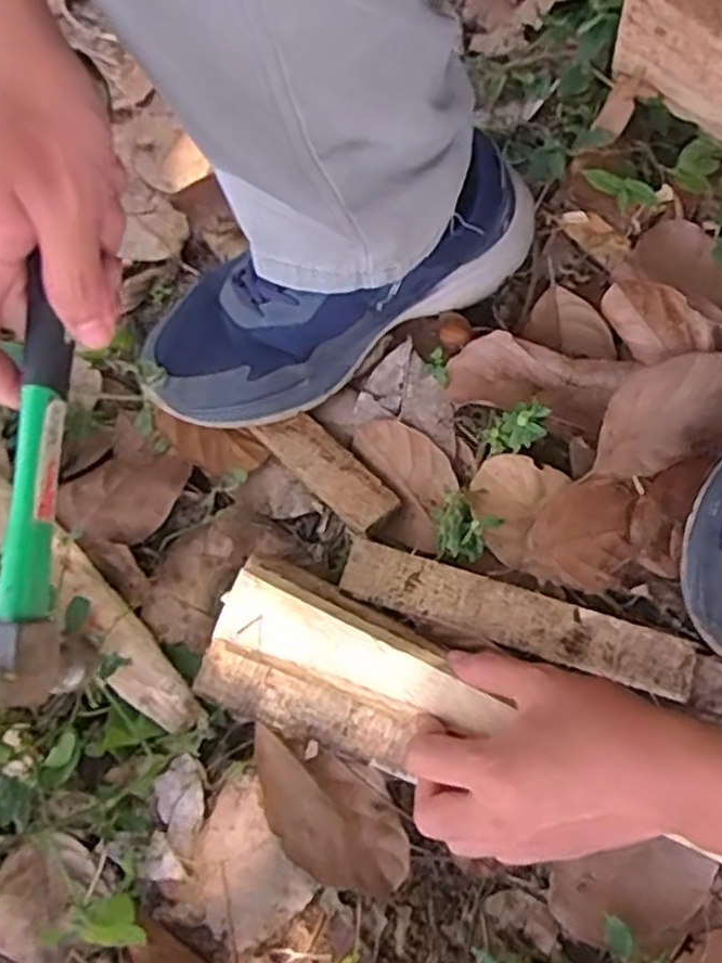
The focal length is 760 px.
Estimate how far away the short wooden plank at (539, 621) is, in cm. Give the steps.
Endpoints: (345, 565), (694, 675)
Real size ≈ 22.3 cm
Size in pixels = √((694 − 345)² + (675 − 565)²) = 366 px
Depth = focal length × real size ÷ size in pixels = 760 × 22.3 ÷ 366 = 46.3 cm
